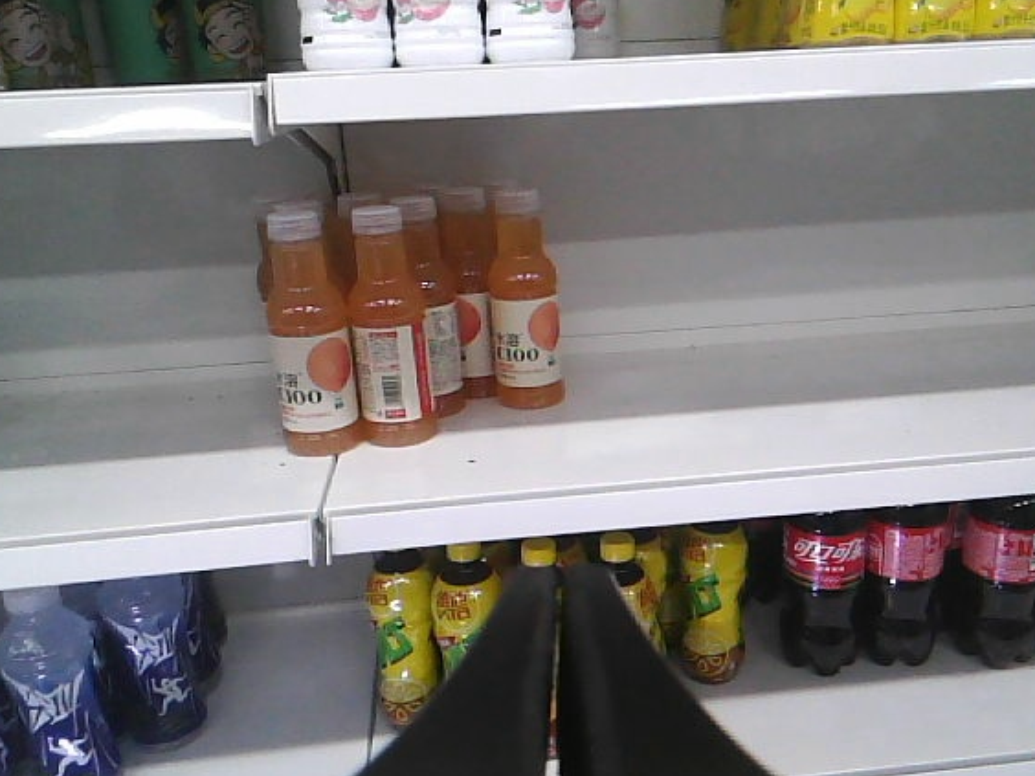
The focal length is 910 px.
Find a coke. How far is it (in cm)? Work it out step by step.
Pixel: (821, 543)
Edges: (785, 591), (855, 594)
Size in pixels = √((855 - 785)² + (594 - 591)²) = 70 px
Actual size ≈ 6.7 cm
Depth = focal length · actual size / size in pixels = 910 · 6.7 / 70 = 87.1 cm
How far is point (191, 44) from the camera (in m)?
0.797
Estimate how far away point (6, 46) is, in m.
0.678
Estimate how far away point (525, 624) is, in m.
0.098
